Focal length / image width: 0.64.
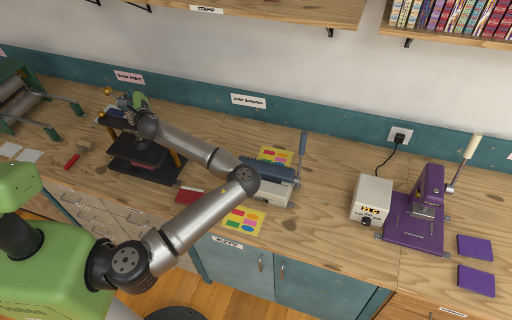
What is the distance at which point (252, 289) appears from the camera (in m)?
1.77

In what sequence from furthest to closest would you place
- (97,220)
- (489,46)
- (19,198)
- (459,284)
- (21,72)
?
(97,220), (21,72), (459,284), (489,46), (19,198)

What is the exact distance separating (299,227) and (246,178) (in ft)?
1.49

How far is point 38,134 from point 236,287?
1.29 m

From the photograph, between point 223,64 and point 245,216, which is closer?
point 245,216

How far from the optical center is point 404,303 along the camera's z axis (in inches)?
48.81

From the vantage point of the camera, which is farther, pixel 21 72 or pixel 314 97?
pixel 21 72

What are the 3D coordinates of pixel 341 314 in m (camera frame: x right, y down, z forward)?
(0.407, 0.735, 1.577)

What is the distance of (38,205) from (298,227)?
6.518 ft

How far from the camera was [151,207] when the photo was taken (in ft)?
4.35

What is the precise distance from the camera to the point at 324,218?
1.25 m

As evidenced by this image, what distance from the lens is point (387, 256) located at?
1.15m

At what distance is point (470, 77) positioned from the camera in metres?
1.14

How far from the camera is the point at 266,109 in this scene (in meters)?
1.53

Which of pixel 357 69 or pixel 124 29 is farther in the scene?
pixel 124 29

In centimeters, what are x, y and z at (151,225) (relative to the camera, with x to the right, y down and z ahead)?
(-49.4, 31.0, 156.7)

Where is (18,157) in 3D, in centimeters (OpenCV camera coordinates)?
(-110.1, -1.2, 153.6)

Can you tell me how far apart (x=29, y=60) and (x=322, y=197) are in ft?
5.92

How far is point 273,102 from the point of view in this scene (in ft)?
4.85

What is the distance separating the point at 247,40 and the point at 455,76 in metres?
0.77

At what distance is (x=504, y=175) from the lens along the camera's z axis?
52.23 inches

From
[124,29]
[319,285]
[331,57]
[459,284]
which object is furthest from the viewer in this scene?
[124,29]

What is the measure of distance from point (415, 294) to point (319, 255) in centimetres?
32.2
